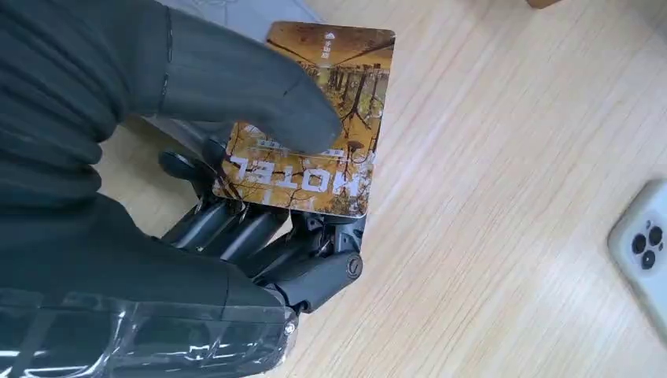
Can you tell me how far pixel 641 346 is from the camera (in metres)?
0.309

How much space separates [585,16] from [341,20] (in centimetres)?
19.3

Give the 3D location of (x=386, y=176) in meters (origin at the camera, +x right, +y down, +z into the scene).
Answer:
(0.032, -0.010, 0.210)

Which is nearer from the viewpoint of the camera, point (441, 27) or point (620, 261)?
point (441, 27)

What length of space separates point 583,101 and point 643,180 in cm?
10.1

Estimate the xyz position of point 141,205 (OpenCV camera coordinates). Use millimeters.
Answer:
(-93, 7, 164)

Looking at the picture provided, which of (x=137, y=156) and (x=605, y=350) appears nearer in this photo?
(x=137, y=156)

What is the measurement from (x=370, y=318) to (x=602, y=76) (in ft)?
0.840

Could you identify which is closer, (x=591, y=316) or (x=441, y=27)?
(x=441, y=27)

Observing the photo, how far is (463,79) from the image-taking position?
0.729 feet

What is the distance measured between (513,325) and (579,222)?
9.9cm

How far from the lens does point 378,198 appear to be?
21.0 centimetres

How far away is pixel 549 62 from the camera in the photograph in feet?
0.797

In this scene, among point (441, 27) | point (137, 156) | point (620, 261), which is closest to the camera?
point (137, 156)

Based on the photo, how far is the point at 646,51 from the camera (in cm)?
27.5

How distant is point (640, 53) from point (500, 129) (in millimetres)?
153

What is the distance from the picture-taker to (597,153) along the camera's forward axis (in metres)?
0.269

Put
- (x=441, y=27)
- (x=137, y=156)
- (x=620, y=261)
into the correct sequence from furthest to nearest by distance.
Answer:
(x=620, y=261) → (x=441, y=27) → (x=137, y=156)

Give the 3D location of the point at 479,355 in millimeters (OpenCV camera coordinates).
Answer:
(108, 121, 250)

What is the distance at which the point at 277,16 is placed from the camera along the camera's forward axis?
15.8 centimetres

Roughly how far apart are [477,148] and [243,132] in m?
0.169

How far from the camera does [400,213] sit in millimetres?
216

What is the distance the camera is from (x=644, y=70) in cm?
27.6
